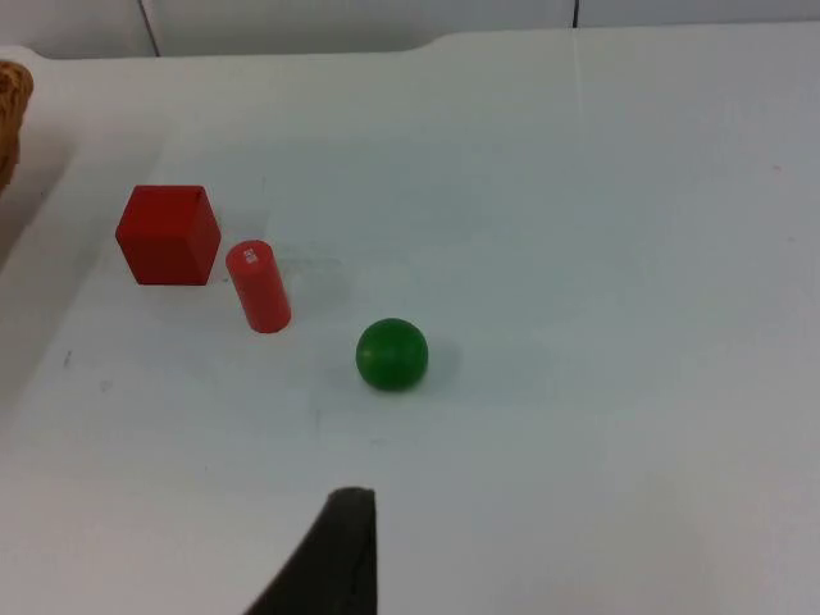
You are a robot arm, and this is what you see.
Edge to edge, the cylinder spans 27 millimeters.
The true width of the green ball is 42 millimeters.
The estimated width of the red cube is 72 millimeters.
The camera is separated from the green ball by 453 millimeters.
